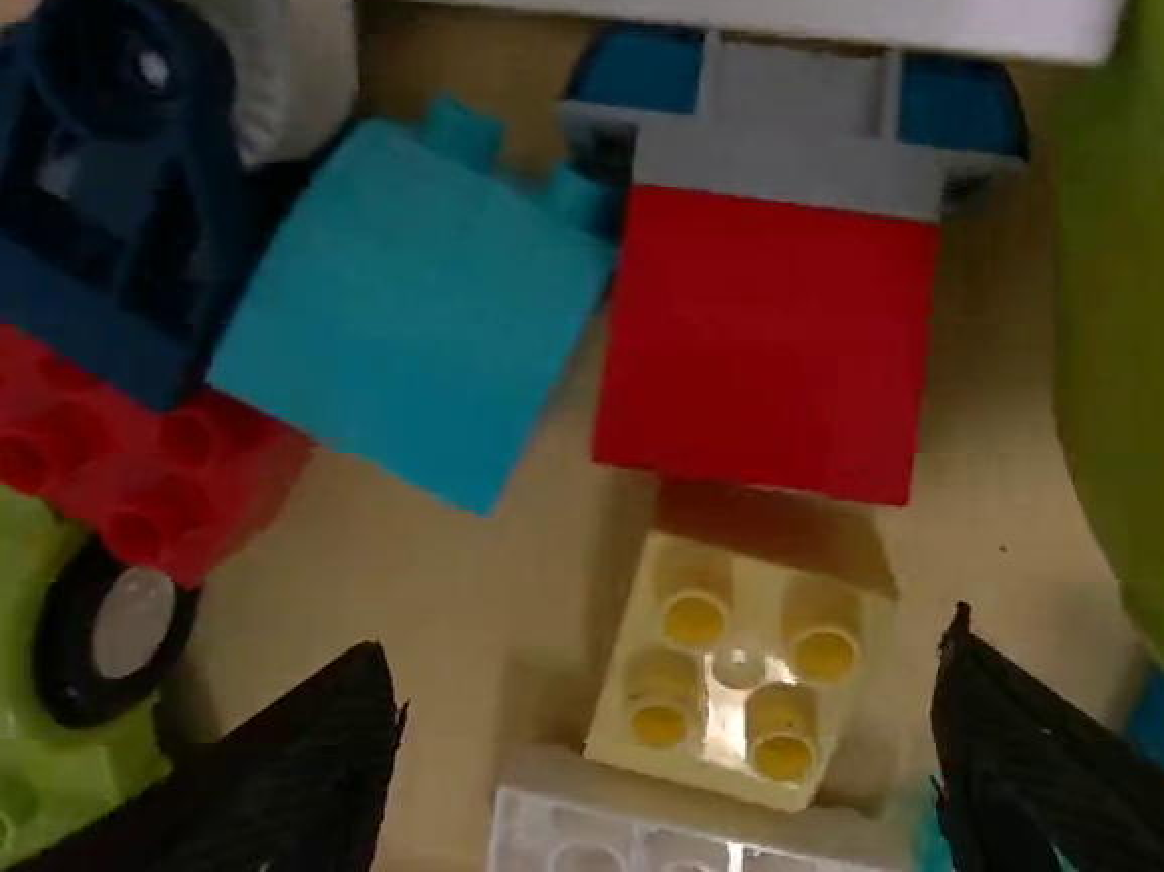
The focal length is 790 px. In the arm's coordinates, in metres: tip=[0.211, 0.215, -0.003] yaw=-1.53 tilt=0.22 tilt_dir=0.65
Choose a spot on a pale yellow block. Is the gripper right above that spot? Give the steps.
Pale yellow block: at (744, 653)
Where the gripper would land: (671, 653)
Gap right in the picture: about 0.010 m
Gap up in the picture: about -0.001 m
Picture right, in the arm's axes = (cos(yaw), sin(yaw)) = (cos(-1.53), sin(-1.53)) = (0.041, -0.999)
Picture up, in the arm's axes = (-sin(yaw), cos(yaw)) = (0.999, 0.041)
Move = gap right * picture right + gap up * picture up = 0.010 * (0.041, -0.999) + (-0.001) * (0.999, 0.041) = (-0.001, -0.010) m
Target = tip + move = (0.211, 0.215) + (-0.001, -0.010) = (0.210, 0.205) m
Distance to move = sqrt((-0.001)^2 + (-0.010)^2) = 0.010 m
Lined up (within 0.02 m)? 0.010 < 0.02, so yes
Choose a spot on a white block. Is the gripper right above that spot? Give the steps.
White block: at (665, 838)
Where the gripper would land: (671, 653)
Gap right in the picture: about -0.002 m
Gap up in the picture: about -0.043 m
Picture right, in the arm's axes = (cos(yaw), sin(yaw)) = (cos(-1.53), sin(-1.53)) = (0.041, -0.999)
Picture up, in the arm's axes = (-sin(yaw), cos(yaw)) = (0.999, 0.041)
Move = gap right * picture right + gap up * picture up = -0.002 * (0.041, -0.999) + (-0.043) * (0.999, 0.041) = (-0.043, 0.000) m
Target = tip + move = (0.211, 0.215) + (-0.043, 0.000) = (0.168, 0.215) m
Distance to move = sqrt((-0.043)^2 + 0.000^2) = 0.043 m
Lined up (within 0.02 m)? 0.043 >= 0.02, so no
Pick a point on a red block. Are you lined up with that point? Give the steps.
Red block: at (766, 337)
Where the gripper would land: (671, 653)
Gap right in the picture: about 0.012 m
Gap up in the picture: about 0.043 m
Picture right, in the arm's axes = (cos(yaw), sin(yaw)) = (cos(-1.53), sin(-1.53)) = (0.041, -0.999)
Picture up, in the arm's axes = (-sin(yaw), cos(yaw)) = (0.999, 0.041)
Move = gap right * picture right + gap up * picture up = 0.012 * (0.041, -0.999) + 0.043 * (0.999, 0.041) = (0.043, -0.010) m
Target = tip + move = (0.211, 0.215) + (0.043, -0.010) = (0.254, 0.205) m
Distance to move = sqrt(0.043^2 + (-0.010)^2) = 0.044 m
Lined up (within 0.02 m)? 0.044 >= 0.02, so no
